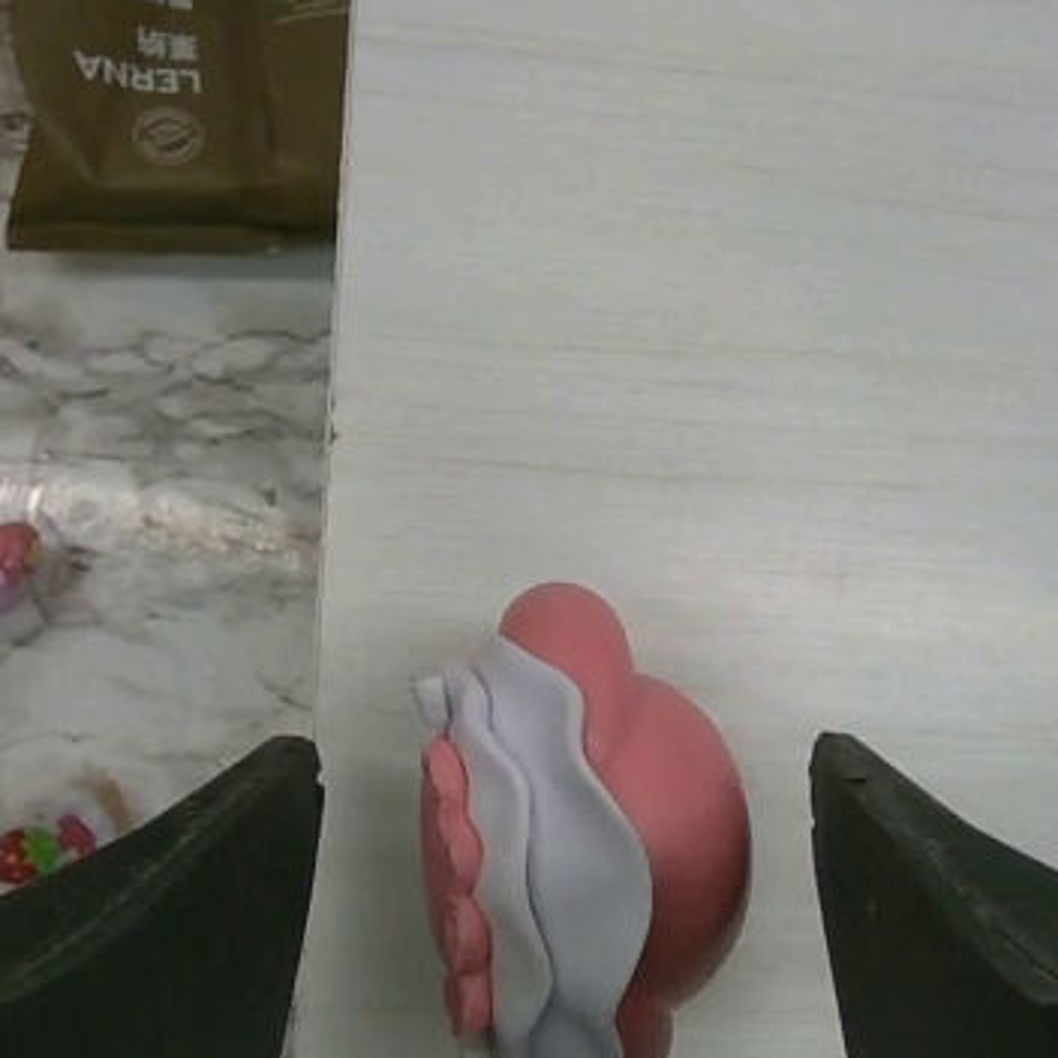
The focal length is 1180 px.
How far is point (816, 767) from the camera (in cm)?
13.9
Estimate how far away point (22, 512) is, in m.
0.497
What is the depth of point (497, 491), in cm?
17.4
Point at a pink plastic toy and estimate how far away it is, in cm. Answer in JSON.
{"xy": [584, 810], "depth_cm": 11.8}
